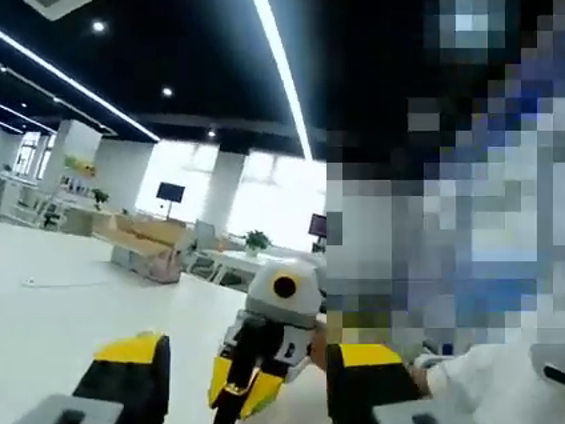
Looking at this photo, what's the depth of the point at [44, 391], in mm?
~170 millimetres.
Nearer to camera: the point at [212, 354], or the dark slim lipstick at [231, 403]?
The dark slim lipstick at [231, 403].
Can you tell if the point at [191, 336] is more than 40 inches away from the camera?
No.
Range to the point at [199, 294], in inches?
~33.8 inches.
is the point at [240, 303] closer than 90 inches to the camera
Yes.
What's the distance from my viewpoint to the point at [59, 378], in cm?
~20.5 centimetres.
